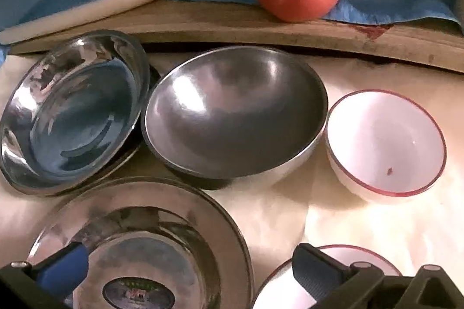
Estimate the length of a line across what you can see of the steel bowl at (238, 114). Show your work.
Actual size ≈ 11.5 cm
Edge pixels: (141, 125), (327, 107)
Apparent size = √((327 − 141)² + (125 − 107)²) = 187 px
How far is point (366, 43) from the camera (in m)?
0.190
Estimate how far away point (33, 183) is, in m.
0.227
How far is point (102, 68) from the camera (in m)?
0.275
